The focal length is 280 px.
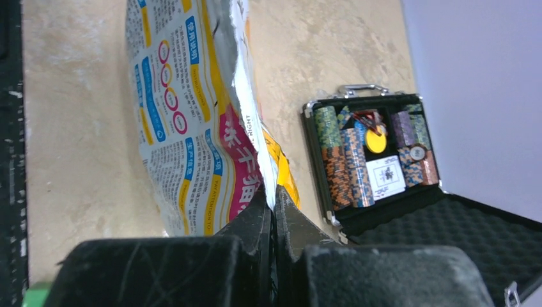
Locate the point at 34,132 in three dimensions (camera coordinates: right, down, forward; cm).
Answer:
(-27.5, -2.8, 31.1)

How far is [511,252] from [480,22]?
0.443 metres

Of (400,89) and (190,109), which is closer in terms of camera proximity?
(190,109)

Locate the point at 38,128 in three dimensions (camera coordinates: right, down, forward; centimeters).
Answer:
(-27.2, -3.2, 31.3)

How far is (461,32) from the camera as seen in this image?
1.908 ft

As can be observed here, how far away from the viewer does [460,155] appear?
0.595 meters

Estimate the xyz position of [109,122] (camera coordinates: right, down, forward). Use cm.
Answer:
(-21.0, -4.4, 34.7)

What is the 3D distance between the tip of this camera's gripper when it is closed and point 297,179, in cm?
31.5

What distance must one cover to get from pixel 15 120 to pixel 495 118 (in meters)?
0.756

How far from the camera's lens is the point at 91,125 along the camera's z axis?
0.337 m

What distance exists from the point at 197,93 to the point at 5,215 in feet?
0.928

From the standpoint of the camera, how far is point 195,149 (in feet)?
0.612

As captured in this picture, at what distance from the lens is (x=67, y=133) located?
12.81 inches

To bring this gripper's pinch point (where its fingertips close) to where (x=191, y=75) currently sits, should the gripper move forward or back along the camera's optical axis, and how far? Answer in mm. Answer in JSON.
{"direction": "forward", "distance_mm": 26}

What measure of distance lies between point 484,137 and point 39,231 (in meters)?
0.738

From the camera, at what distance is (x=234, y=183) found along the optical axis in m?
0.154

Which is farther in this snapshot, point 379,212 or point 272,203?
point 379,212

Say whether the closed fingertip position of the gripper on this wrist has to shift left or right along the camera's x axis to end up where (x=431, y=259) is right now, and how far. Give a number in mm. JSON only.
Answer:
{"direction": "right", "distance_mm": 20}

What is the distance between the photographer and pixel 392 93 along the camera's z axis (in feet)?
1.801

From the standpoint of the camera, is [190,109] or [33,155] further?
[33,155]

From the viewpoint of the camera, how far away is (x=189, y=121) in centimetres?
18.7

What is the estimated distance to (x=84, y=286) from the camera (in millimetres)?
30

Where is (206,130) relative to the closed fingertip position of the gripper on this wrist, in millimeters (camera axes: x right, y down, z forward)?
(-41, -42, 23)

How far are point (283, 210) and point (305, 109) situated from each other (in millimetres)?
366

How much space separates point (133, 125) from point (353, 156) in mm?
335

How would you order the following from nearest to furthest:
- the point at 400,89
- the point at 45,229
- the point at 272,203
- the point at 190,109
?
the point at 272,203 → the point at 190,109 → the point at 45,229 → the point at 400,89

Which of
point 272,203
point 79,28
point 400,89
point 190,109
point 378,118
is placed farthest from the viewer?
point 400,89
